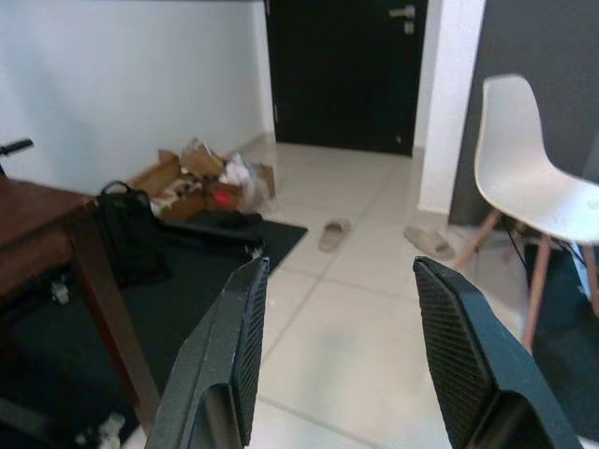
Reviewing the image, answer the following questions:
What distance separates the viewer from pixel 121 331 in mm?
656

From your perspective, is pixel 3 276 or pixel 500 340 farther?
pixel 3 276

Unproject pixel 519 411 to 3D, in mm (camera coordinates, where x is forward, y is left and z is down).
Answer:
(64, -37, 33)

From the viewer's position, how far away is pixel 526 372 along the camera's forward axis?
66 mm

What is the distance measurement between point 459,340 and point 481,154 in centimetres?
107.0

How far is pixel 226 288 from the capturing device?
3.53 inches

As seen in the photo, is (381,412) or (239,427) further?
(381,412)

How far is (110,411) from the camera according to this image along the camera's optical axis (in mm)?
920

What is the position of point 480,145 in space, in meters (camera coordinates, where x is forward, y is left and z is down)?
(1.019, -0.485, -0.196)

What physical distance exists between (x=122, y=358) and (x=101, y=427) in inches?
11.33

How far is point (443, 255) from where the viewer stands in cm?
138.4

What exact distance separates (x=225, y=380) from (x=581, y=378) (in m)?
1.186

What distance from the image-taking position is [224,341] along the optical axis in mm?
73

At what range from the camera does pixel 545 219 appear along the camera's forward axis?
966 millimetres

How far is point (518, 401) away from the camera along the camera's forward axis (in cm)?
6.3

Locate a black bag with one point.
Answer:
(126,229)
